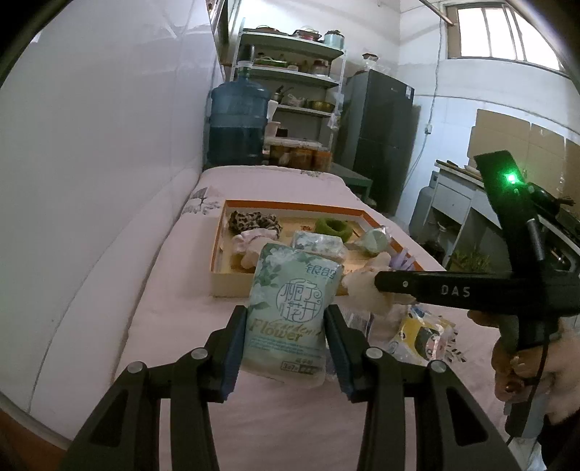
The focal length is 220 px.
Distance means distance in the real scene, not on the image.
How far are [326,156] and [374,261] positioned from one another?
872 mm

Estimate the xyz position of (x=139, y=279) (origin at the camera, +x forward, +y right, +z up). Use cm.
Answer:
(24.2, -19.1, -3.4)

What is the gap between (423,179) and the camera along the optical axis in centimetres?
185.6

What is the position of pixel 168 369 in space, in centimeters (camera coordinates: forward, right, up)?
(7.1, -4.8, -4.7)

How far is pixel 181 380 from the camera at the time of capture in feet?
0.20

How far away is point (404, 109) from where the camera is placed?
1.60 metres

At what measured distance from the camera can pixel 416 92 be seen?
64.31 inches

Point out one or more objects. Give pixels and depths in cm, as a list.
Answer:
- tissue pack (290,312): 11.2 cm

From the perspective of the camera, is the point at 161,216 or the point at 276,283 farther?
the point at 161,216

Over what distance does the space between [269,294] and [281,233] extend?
26.7 centimetres

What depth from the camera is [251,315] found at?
11.2 cm

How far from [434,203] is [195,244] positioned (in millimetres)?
1501

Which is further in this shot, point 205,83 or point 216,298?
point 205,83

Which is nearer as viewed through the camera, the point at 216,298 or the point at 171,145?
the point at 216,298

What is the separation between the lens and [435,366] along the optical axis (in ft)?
0.20

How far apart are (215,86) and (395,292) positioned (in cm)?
110.3

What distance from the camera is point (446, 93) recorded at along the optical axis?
128.4 centimetres

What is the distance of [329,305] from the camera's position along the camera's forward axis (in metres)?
0.12
